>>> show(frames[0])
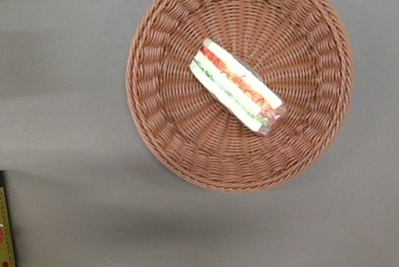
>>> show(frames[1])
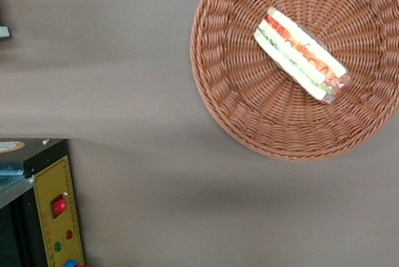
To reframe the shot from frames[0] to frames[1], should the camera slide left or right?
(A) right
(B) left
B
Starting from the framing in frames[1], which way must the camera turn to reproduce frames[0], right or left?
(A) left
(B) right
B
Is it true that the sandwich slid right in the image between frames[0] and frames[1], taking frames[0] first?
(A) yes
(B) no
A
